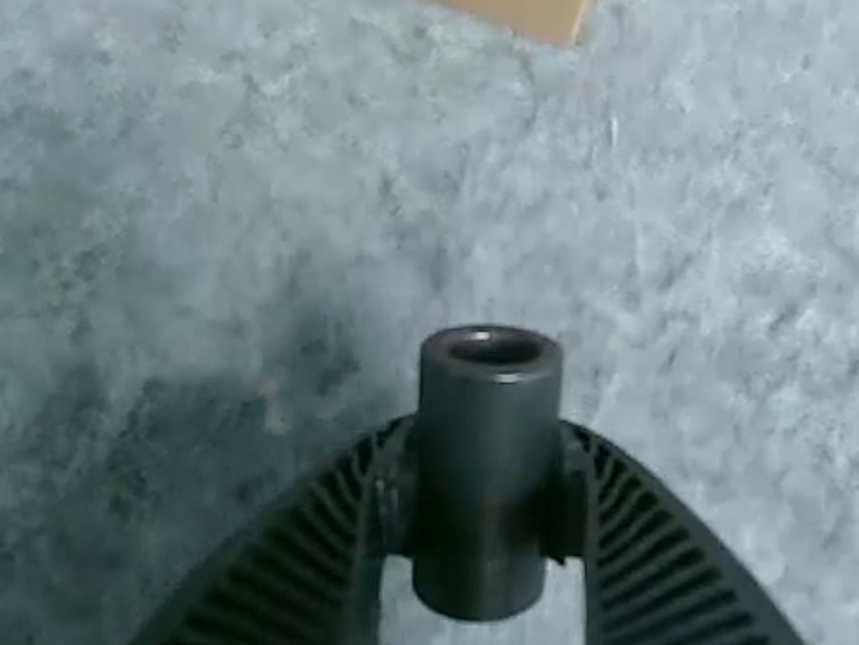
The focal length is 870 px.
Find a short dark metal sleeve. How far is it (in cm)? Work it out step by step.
Position in the image: (491, 489)
Endpoints: (468, 618), (501, 327)
Size in the image = sqrt((501 - 468)^2 + (618 - 327)^2) = 293 px
Physical size: about 3.9 cm
Distance = focal length * physical size / size in the image = 870 * 3.9 / 293 = 11.6 cm
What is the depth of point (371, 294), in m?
0.189
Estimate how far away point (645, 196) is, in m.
0.215
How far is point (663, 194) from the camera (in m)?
0.216
